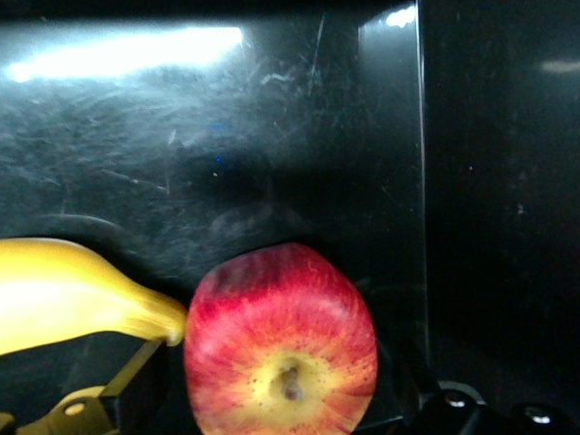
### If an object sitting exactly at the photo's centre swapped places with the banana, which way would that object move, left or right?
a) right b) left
b)

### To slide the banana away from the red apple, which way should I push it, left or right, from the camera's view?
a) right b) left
b)

